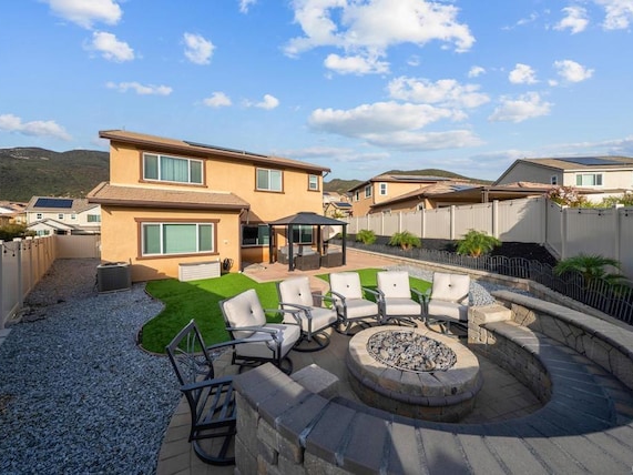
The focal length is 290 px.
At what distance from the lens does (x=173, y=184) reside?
557 inches

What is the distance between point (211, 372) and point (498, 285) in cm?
1061

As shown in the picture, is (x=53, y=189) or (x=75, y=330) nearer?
(x=75, y=330)

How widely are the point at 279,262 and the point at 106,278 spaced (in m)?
8.90

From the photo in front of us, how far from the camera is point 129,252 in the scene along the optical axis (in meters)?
12.1

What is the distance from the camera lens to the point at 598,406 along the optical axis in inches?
122

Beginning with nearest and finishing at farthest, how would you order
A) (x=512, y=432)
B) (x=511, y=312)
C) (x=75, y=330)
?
(x=512, y=432) < (x=511, y=312) < (x=75, y=330)

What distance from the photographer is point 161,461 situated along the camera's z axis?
2.94m

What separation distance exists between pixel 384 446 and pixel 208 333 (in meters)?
5.72

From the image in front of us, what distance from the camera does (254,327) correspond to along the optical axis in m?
4.61

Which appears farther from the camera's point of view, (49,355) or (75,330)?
(75,330)

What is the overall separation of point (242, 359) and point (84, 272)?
51.3ft

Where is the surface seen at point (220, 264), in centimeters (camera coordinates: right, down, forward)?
(-450, 127, 1351)

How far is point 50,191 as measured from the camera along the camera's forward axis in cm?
6409

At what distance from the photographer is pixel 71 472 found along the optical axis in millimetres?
2989

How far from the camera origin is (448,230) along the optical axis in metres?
16.4

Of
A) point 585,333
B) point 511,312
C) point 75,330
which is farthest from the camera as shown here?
point 75,330

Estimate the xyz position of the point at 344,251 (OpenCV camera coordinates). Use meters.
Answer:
(1.53, 0.76, 15.67)

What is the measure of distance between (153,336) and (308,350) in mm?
3625

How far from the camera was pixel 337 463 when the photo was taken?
164 centimetres

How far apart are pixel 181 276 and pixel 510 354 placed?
11.9 m

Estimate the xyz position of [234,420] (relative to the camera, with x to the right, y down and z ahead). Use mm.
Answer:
(-859, 1916, 3030)

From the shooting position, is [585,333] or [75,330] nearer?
[585,333]
